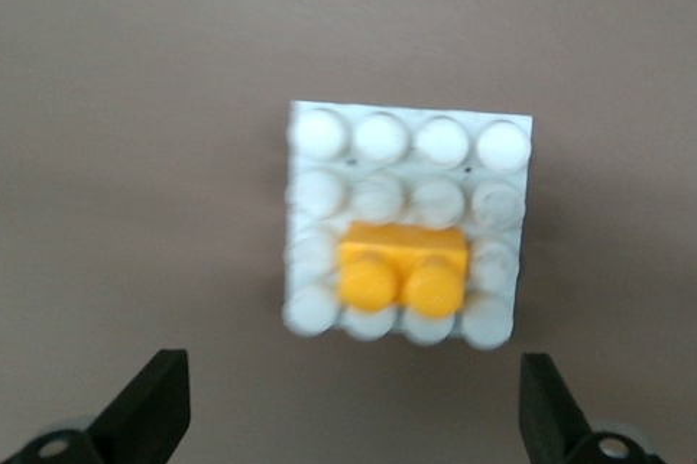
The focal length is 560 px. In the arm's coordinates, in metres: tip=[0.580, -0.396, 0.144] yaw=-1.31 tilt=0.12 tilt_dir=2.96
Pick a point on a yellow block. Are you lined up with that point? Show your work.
Yellow block: pixel (402, 266)
Where the gripper would land: (383, 228)
Error right in the image ≈ 0.011 m
Error up in the image ≈ -0.014 m
Image right, in the arm's axes = (cos(yaw), sin(yaw)) = (cos(-1.31), sin(-1.31)) = (0.258, -0.966)
Image up, in the arm's axes = (-sin(yaw), cos(yaw)) = (0.966, 0.258)
Move = error right * image right + error up * image up = 0.011 * (0.258, -0.966) + (-0.014) * (0.966, 0.258) = (-0.011, -0.014) m
New position = tip + move = (0.580, -0.396) + (-0.011, -0.014) = (0.569, -0.410) m
Distance to move = sqrt((-0.011)^2 + (-0.014)^2) = 0.018 m
Lined up (within 0.02 m)? 0.018 < 0.02, so yes
